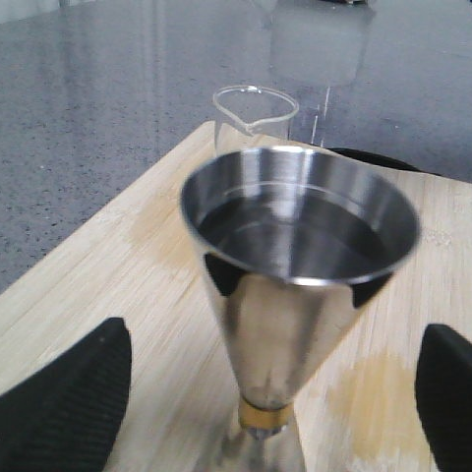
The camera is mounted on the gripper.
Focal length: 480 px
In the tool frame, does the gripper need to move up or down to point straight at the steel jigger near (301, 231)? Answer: Move the gripper up.
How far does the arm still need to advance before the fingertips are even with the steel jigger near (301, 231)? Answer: Around 0.4 inches to go.
